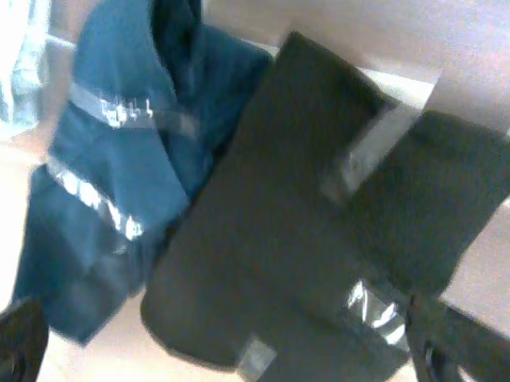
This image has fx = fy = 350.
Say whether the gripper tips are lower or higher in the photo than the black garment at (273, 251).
The gripper tips are lower in the photo.
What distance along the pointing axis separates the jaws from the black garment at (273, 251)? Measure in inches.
Estimated 2.9in.
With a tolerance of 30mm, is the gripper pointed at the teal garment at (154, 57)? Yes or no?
no
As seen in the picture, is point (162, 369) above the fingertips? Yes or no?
No.
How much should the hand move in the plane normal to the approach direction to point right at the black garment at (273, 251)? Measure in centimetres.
Move the gripper 3.1cm to the right and 2.8cm down.
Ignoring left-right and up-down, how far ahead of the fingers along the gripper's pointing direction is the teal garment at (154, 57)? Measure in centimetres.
It's 11.5cm.
